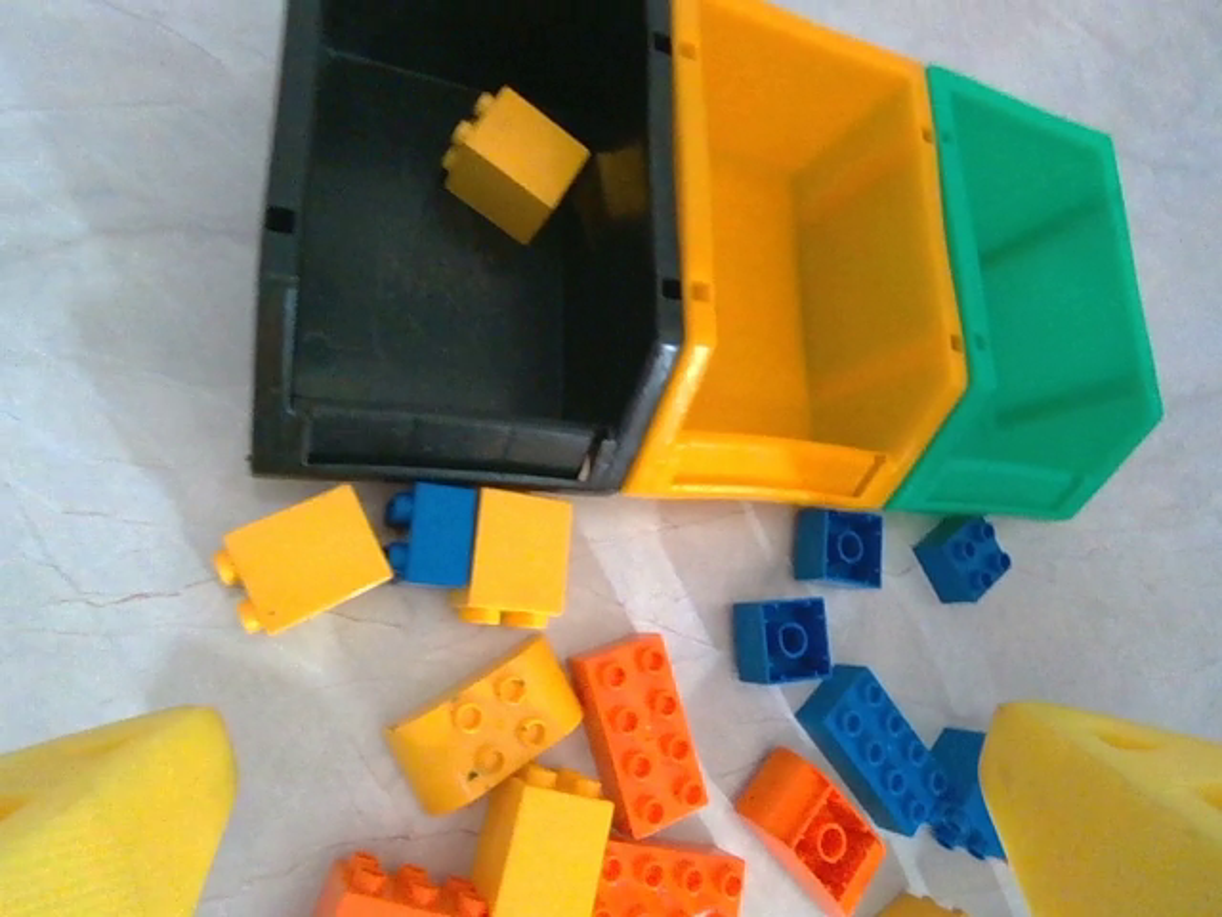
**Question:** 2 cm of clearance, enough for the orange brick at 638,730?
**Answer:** no

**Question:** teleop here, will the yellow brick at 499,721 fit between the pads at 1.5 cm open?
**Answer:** no

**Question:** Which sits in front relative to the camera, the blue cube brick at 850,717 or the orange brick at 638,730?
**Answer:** the orange brick

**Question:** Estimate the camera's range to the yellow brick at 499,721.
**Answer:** 24.4 cm

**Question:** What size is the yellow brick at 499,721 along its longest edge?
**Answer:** 5.9 cm

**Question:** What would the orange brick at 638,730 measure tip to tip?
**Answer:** 6.3 cm

